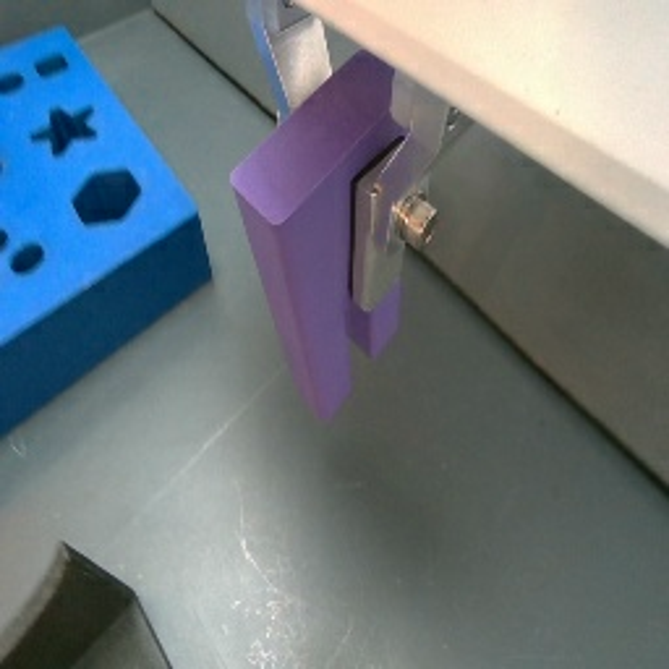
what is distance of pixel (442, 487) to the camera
about 241 mm

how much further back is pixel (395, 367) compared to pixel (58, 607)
about 119 mm

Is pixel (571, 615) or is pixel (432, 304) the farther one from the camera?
pixel (432, 304)

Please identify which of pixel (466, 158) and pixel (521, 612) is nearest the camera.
pixel (521, 612)

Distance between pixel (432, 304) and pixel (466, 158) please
about 82 mm

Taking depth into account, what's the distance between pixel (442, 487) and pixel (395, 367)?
about 66 mm

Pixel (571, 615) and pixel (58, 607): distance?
about 242 mm

